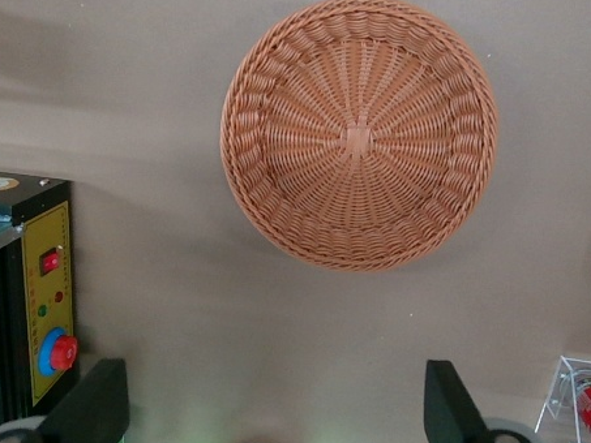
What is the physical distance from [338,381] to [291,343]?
84 millimetres

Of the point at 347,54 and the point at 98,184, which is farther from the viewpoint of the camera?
the point at 98,184

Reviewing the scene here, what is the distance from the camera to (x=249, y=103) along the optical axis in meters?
0.549

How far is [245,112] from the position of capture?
1.812ft

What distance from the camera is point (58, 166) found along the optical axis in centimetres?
63.0

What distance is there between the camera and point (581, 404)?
0.607 metres

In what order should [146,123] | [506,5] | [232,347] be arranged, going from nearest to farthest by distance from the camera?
[506,5] < [146,123] < [232,347]

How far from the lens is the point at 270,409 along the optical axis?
71.0cm

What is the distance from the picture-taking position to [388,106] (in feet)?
1.837

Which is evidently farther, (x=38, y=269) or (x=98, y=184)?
(x=98, y=184)

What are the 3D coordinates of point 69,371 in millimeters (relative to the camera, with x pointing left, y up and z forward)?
(299, -200, 689)

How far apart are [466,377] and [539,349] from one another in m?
0.100

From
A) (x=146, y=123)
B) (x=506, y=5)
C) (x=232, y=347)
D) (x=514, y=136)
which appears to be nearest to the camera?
(x=506, y=5)

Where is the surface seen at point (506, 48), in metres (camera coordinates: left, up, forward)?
(-0.231, 0.189, 0.537)

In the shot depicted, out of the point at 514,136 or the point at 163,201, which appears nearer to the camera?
the point at 514,136

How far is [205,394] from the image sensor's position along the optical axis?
713 mm

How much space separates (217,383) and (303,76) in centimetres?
42.7

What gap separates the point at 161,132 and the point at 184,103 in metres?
0.046

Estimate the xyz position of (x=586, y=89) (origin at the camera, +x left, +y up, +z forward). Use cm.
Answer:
(-32.3, 14.7, 54.1)

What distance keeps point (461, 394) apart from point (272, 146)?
1.588ft

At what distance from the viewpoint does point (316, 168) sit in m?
0.589

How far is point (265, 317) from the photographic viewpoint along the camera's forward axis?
0.667 meters

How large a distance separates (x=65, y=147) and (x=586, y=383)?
2.319 feet
